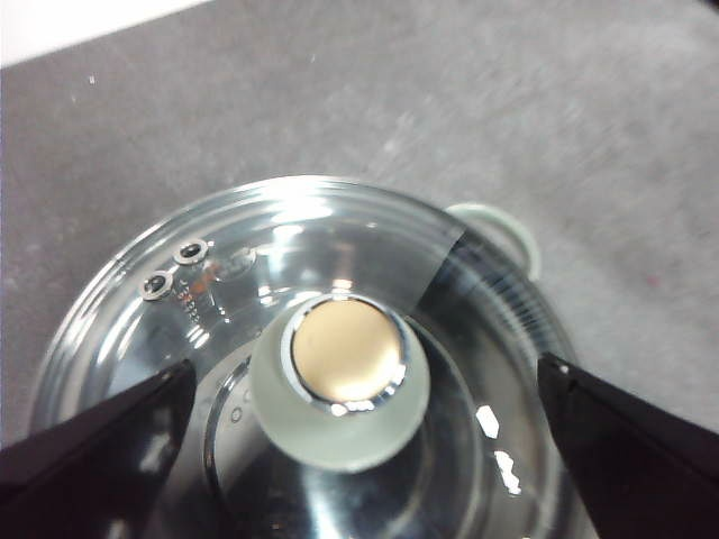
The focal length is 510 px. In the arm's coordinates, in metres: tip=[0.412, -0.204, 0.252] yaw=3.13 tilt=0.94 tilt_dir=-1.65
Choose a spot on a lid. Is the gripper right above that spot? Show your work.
Lid: pixel (363, 339)
Going straight down, the gripper lands at: (349, 447)
Gap right in the image ≈ 0.003 m
Gap up in the image ≈ 0.032 m
Image right, in the arm's axes = (cos(yaw), sin(yaw)) = (cos(3.13), sin(3.13)) = (-1.000, 0.012)
Image up, in the arm's axes = (-sin(yaw), cos(yaw)) = (-0.012, -1.000)
Move = gap right × image right + gap up × image up = 0.003 × (-1.000, 0.012) + 0.032 × (-0.012, -1.000) = (-0.003, -0.032) m
New position = tip + move = (0.412, -0.204) + (-0.003, -0.032) = (0.409, -0.236) m
Distance to move = √((-0.003)² + (-0.032)²) = 0.032 m
Lined up (within 0.02 m)? 0.032 ≥ 0.02, so no
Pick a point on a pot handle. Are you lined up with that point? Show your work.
Pot handle: pixel (475, 213)
Going straight down, the gripper lands at: (349, 447)
Gap right in the image ≈ 0.079 m
Gap up in the image ≈ 0.154 m
Image right, in the arm's axes = (cos(yaw), sin(yaw)) = (cos(3.13), sin(3.13)) = (-1.000, 0.012)
Image up, in the arm's axes = (-sin(yaw), cos(yaw)) = (-0.012, -1.000)
Move = gap right × image right + gap up × image up = 0.079 × (-1.000, 0.012) + 0.154 × (-0.012, -1.000) = (-0.081, -0.153) m
New position = tip + move = (0.412, -0.204) + (-0.081, -0.153) = (0.331, -0.357) m
Distance to move = √((-0.081)² + (-0.153)²) = 0.173 m
Lined up (within 0.02 m)? 0.173 ≥ 0.02, so no
